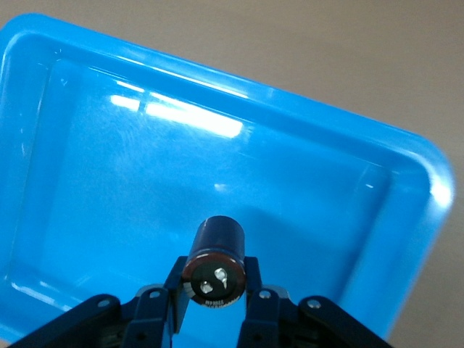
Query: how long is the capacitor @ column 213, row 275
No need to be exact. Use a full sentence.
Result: Taking its longest dimension, the capacitor @ column 213, row 275 measures about 49 mm.
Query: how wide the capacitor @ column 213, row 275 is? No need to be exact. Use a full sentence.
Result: From the image, the width of the capacitor @ column 213, row 275 is estimated at 26 mm.
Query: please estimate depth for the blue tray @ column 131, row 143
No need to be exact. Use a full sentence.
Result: The blue tray @ column 131, row 143 has a depth from the camera of 223 mm.
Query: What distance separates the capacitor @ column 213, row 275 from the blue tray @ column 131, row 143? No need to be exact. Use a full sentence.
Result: distance from the capacitor @ column 213, row 275 to the blue tray @ column 131, row 143 is roughly 139 mm
